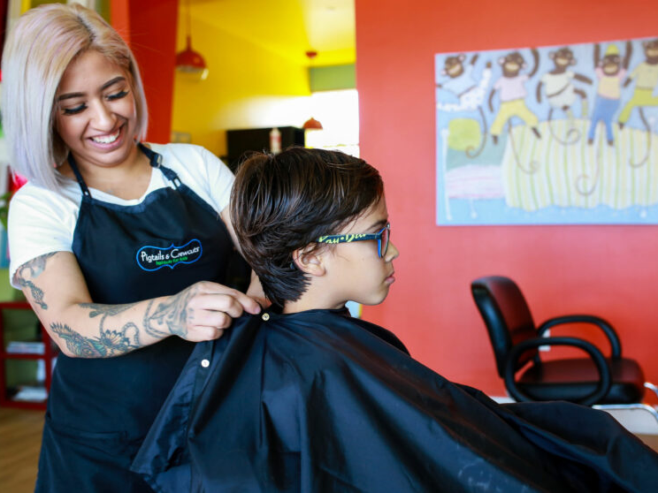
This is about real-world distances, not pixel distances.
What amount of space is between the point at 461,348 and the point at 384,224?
2176 millimetres

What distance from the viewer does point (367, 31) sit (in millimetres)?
3174

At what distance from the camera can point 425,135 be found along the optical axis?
10.3 ft

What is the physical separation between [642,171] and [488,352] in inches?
47.8

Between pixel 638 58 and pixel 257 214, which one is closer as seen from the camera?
pixel 257 214

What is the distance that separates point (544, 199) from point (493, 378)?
1.02m

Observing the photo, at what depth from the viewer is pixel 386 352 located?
3.80 ft

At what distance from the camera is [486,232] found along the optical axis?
3.09m

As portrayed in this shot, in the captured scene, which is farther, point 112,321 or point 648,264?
point 648,264

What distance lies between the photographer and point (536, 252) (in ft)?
9.94

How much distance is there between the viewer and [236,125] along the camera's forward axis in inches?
276

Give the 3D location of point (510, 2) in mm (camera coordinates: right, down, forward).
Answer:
(936, -1260, 2938)

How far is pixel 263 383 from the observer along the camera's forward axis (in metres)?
1.04

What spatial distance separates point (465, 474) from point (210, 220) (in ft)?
2.60

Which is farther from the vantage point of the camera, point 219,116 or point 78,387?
point 219,116

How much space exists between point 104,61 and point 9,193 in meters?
2.96

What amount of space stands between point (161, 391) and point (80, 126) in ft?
1.96

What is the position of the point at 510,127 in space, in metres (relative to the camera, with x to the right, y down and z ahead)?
(0.95, -0.62, 2.98)

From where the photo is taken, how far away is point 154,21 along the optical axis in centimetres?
362

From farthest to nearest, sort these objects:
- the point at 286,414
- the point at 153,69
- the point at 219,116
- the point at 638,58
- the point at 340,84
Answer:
the point at 340,84, the point at 219,116, the point at 153,69, the point at 638,58, the point at 286,414

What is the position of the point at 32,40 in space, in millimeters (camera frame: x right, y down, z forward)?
(-587, -409, 1130)

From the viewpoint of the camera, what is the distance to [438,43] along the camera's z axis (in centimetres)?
306

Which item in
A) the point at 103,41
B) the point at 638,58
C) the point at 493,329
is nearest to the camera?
the point at 103,41
